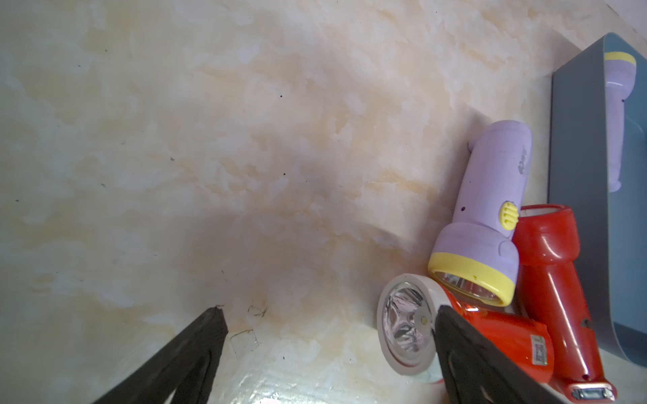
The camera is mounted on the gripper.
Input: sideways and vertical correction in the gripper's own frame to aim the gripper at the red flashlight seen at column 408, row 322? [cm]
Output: right 4.4 cm, down 2.2 cm
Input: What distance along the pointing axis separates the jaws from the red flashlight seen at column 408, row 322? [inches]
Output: 0.6 in
